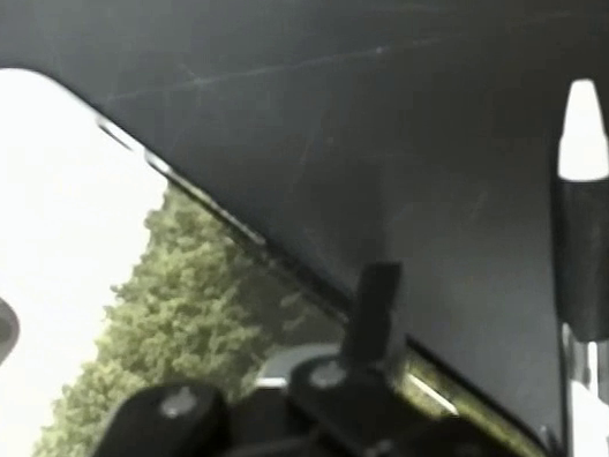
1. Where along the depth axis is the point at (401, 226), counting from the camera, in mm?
around 177 mm
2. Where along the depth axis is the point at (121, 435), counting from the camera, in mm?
around 109 mm
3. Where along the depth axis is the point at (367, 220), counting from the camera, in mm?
around 178 mm
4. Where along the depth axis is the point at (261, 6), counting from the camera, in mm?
around 168 mm
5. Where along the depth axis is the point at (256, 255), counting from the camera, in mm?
around 176 mm
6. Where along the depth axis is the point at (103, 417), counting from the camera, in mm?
around 190 mm
